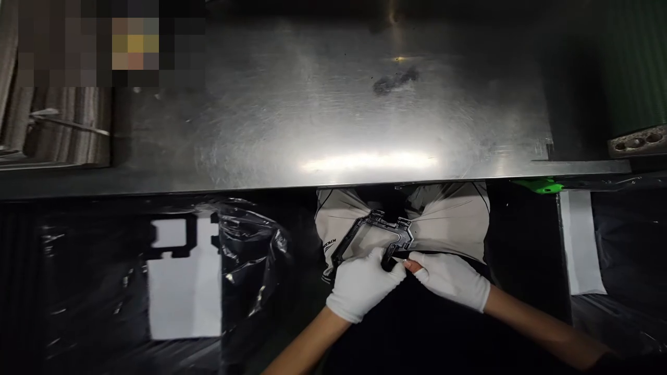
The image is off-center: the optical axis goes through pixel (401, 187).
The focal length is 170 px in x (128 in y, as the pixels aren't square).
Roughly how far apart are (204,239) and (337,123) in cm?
61.1

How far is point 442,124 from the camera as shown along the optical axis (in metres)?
0.286

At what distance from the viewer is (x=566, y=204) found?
2.022 feet

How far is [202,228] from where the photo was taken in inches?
19.66

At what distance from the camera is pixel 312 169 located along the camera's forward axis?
27.1 cm

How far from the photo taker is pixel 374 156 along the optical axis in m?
0.277

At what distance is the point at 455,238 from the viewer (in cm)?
40.6

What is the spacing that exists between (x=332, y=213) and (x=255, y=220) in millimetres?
164

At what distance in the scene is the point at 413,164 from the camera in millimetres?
279

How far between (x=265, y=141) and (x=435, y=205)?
0.386m

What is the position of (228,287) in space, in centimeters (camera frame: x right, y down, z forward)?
(-36.8, 28.4, 36.2)

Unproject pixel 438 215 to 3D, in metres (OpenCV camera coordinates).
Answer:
(0.093, 0.099, 0.427)

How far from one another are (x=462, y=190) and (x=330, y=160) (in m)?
0.310

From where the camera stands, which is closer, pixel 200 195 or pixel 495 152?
pixel 495 152

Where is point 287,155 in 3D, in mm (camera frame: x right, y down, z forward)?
(-183, -66, 272)

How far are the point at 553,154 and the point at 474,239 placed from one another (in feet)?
0.925

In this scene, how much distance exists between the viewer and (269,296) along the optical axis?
370mm

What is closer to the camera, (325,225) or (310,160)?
(310,160)

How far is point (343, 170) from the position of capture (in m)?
0.273

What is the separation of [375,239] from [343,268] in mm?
129
